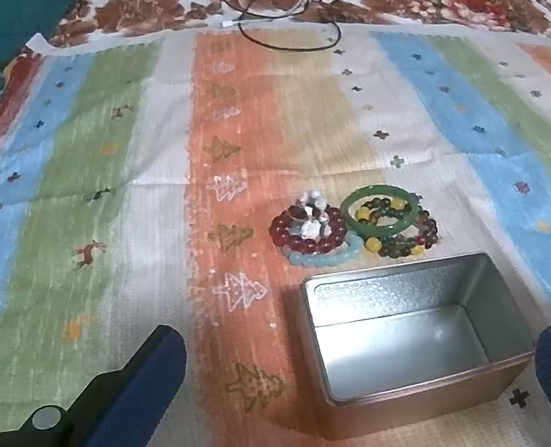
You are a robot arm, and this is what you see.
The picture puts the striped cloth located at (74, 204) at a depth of 42cm.
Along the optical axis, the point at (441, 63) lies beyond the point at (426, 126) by 14cm.
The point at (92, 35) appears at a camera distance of 72cm.
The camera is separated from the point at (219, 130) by 50cm.
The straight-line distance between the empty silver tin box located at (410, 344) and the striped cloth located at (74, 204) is 35cm.
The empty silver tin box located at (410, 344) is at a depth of 30cm.
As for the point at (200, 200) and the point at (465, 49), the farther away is the point at (465, 49).
